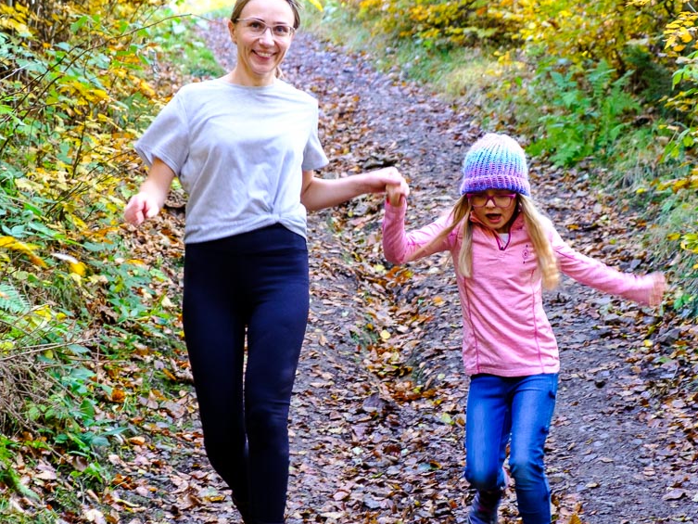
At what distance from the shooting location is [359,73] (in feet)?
59.9

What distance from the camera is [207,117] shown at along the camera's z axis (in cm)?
425

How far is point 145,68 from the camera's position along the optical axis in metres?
12.0

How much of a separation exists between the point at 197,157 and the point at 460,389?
11.4 feet

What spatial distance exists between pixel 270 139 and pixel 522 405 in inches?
67.4

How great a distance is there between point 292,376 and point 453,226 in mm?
1192

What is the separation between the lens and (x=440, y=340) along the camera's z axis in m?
7.91

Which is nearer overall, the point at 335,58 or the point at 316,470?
the point at 316,470

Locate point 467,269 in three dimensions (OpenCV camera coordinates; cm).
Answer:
(59, 4, 482)

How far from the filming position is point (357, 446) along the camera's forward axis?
6487 mm

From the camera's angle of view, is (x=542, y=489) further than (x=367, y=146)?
No

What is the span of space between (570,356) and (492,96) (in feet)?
23.7

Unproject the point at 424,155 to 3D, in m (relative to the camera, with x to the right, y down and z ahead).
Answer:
(0.96, -1.36, 12.44)

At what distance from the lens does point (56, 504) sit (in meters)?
4.93

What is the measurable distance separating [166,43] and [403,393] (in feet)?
23.6

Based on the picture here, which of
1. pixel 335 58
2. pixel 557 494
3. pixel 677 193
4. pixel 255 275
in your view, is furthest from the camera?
pixel 335 58

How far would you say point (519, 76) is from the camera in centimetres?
1334

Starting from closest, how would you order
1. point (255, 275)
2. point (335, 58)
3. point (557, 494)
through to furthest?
point (255, 275) < point (557, 494) < point (335, 58)

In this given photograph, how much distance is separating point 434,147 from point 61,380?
785cm

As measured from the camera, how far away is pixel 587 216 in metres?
9.37

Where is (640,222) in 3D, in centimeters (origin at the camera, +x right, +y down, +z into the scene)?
(265, -36, 870)

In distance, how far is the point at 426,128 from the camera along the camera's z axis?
13604 millimetres

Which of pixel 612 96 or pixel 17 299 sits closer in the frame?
pixel 17 299
